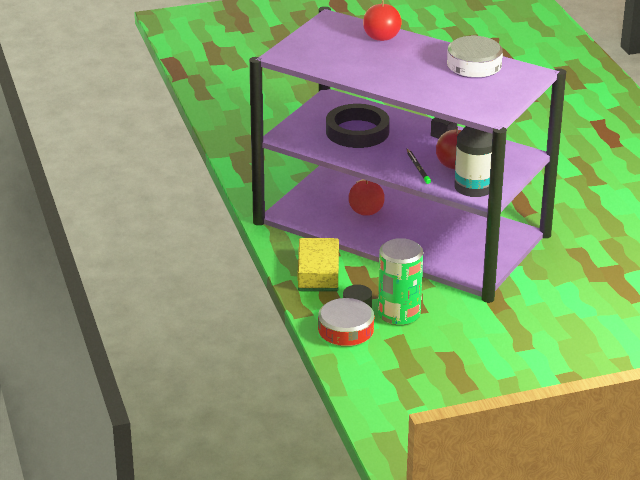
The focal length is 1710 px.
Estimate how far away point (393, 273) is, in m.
2.559
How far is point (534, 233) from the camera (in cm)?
281.2
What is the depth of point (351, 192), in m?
2.836
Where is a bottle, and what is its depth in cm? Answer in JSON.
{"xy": [473, 162], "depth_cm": 259.3}
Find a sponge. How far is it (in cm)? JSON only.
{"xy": [318, 264], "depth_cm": 268.6}
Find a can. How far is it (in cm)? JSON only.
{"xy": [400, 281], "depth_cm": 256.4}
